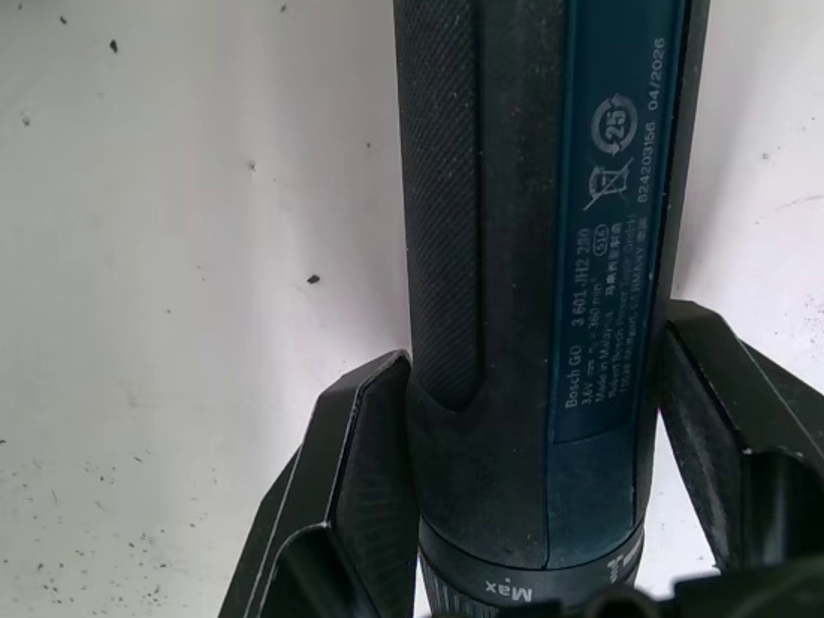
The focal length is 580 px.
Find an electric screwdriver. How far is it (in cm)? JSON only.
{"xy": [551, 87], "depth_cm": 6.3}
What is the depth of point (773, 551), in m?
0.066
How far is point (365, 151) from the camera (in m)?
0.088
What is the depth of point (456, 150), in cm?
6.8
